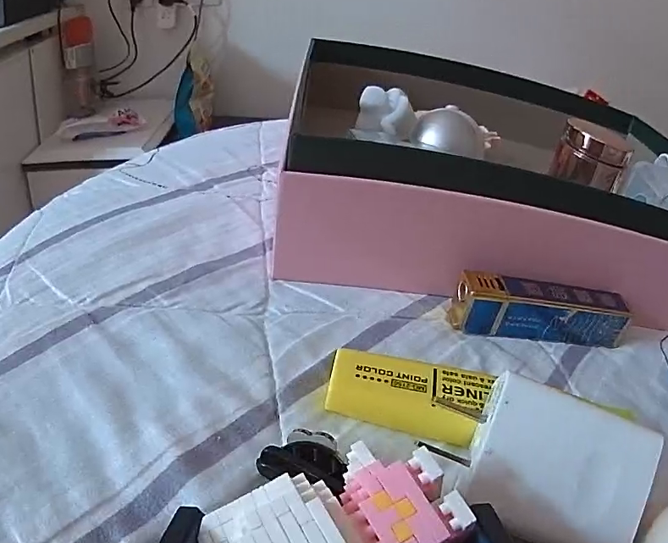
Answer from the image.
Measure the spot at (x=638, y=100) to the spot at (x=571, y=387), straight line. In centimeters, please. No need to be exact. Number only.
155

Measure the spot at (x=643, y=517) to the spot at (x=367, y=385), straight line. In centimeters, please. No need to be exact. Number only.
10

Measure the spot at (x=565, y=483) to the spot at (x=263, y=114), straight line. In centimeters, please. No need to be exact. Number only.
137

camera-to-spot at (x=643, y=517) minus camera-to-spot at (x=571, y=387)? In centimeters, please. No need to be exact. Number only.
-5

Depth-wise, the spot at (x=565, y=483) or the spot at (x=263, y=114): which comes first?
spot at (x=565, y=483)

